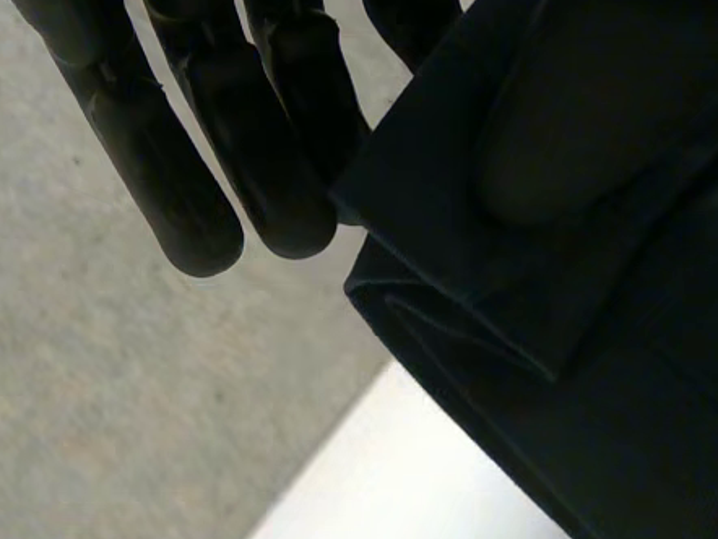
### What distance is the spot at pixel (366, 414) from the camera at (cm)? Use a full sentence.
In camera coordinates, the spot at pixel (366, 414) has a depth of 54.4 centimetres.

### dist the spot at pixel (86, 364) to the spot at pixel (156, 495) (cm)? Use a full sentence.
The spot at pixel (86, 364) and the spot at pixel (156, 495) are 12.4 centimetres apart.

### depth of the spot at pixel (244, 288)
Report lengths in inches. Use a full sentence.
From the lens, the spot at pixel (244, 288) is about 22.0 inches away.

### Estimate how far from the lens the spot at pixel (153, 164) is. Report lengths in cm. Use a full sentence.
From the lens, the spot at pixel (153, 164) is about 12.9 centimetres away.

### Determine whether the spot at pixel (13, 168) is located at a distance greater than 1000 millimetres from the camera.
Nope.

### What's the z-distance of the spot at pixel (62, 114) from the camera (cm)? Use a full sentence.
Relative to the camera, the spot at pixel (62, 114) sits at a depth of 52.0 centimetres.

